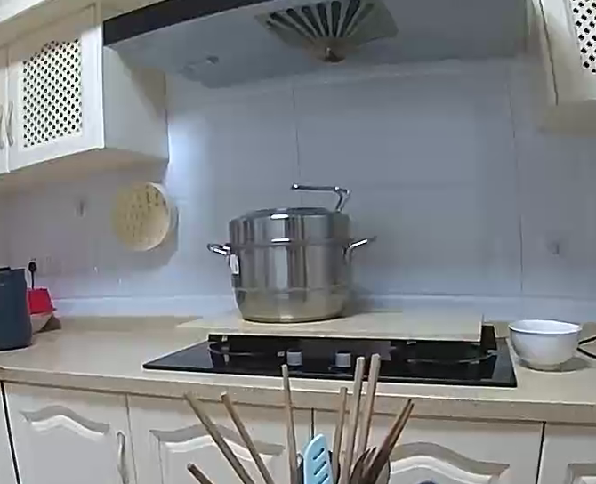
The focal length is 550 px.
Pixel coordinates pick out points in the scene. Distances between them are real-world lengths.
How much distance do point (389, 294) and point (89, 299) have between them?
101.2 cm

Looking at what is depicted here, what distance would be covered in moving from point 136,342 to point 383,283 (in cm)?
68.3

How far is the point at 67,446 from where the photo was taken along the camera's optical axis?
110.5 cm

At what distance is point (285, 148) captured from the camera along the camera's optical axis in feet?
5.03

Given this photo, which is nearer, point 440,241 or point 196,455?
point 196,455

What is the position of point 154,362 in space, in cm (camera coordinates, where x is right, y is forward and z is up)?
(-31.1, 113.9, -25.8)

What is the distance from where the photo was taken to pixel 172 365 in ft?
3.65

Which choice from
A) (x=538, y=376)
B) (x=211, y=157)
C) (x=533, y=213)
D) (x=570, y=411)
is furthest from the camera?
(x=211, y=157)

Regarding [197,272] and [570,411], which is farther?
[197,272]

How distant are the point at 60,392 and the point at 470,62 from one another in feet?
4.27

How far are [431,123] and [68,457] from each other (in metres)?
1.22

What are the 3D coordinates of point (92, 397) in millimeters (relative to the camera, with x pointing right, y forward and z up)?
(-438, 1074, -324)

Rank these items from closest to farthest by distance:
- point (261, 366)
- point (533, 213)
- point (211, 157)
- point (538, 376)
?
point (538, 376)
point (261, 366)
point (533, 213)
point (211, 157)

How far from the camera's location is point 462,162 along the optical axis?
1370 mm

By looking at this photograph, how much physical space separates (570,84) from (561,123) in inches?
7.32

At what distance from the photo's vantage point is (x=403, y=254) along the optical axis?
142.6 cm

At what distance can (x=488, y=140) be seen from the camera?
1345 mm

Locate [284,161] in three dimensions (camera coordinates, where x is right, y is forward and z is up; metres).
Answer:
(-0.035, 1.536, 0.227)

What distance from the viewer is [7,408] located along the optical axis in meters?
1.17

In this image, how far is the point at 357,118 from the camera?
1.46m

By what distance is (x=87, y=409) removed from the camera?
1.08 meters

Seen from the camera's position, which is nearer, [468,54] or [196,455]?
[196,455]

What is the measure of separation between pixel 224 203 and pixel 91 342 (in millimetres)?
557
